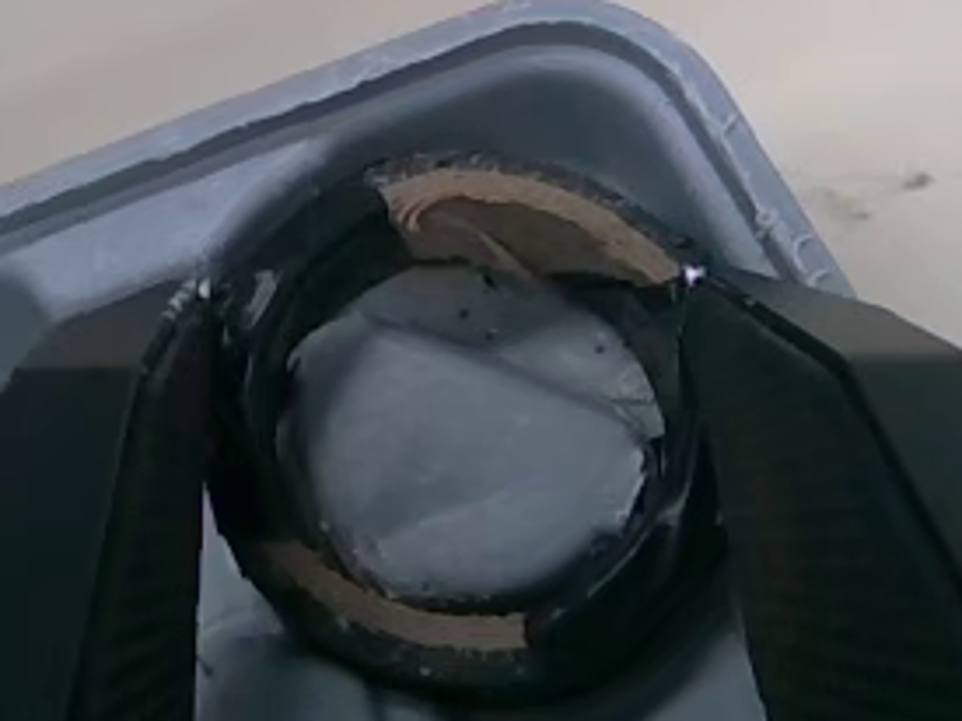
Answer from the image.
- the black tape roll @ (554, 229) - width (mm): 37
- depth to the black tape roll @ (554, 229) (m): 0.114
